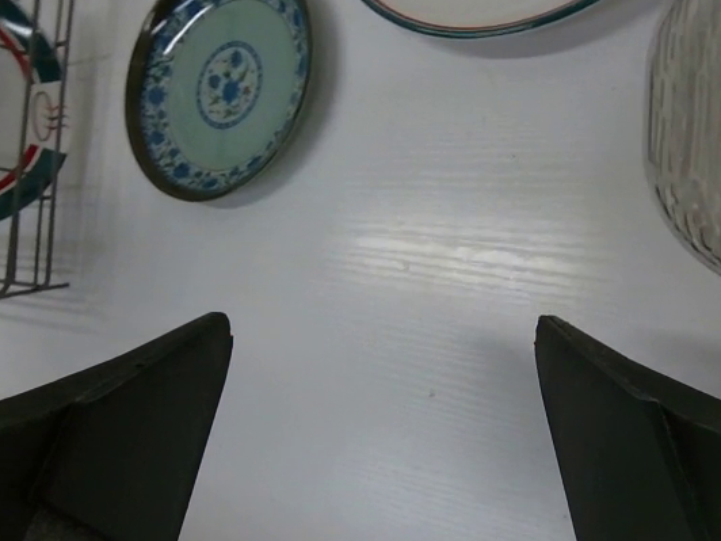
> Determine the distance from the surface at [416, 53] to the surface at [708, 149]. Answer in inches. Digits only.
5.6
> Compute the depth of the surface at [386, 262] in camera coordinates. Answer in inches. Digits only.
10.5
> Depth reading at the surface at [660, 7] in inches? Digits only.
8.1
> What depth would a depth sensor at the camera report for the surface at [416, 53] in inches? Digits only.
10.4
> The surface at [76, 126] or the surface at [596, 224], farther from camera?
surface at [76, 126]
